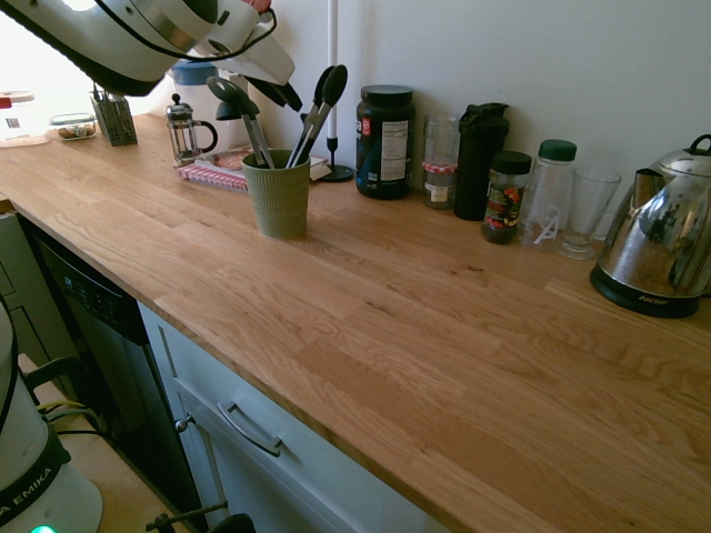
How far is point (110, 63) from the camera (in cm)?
50.1
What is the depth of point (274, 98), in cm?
76.6
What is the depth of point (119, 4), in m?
0.48
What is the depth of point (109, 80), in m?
0.51
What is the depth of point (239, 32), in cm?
57.4
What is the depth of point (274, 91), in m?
0.71
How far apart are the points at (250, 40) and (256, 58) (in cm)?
2.3
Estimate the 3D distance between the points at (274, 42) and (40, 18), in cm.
27.0
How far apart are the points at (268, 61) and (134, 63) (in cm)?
17.5
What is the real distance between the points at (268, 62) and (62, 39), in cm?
24.2
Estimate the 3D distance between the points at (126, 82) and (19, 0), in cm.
12.0
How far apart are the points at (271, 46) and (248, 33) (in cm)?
3.5
